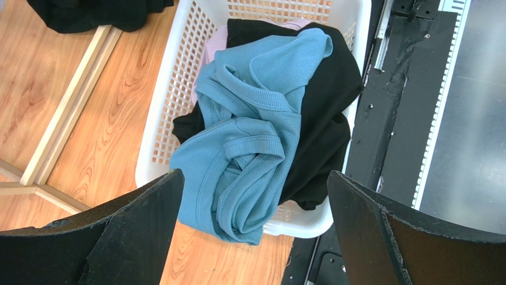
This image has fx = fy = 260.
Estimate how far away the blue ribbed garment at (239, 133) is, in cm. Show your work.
True span ≈ 25.3 cm
Edges: (205, 232), (275, 35)
Apparent span = √((275 − 205)² + (232 − 35)²) = 209 px
Distance = focal length × true span ÷ apparent span = 260 × 25.3 ÷ 209 = 31.5 cm
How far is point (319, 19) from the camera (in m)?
0.41
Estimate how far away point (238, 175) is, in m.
0.31
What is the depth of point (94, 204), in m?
0.45
